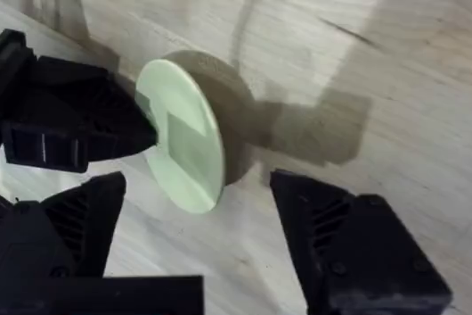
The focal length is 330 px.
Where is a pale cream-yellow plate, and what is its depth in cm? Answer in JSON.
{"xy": [186, 156], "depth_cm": 24.4}
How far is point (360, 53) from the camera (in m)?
0.182
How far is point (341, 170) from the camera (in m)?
0.218
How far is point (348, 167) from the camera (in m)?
0.215
